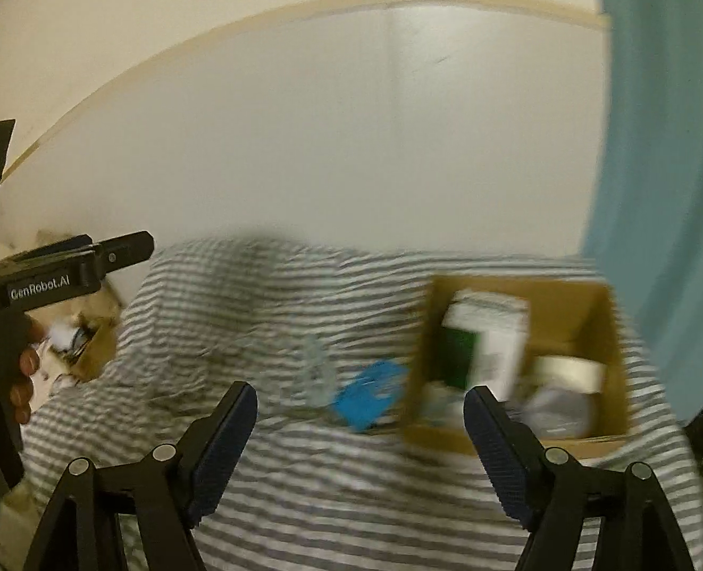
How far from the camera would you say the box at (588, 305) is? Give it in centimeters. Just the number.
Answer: 30.6
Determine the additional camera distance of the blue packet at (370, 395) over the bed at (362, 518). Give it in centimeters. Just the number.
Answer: 10.4
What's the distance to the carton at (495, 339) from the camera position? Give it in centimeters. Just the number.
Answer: 28.5
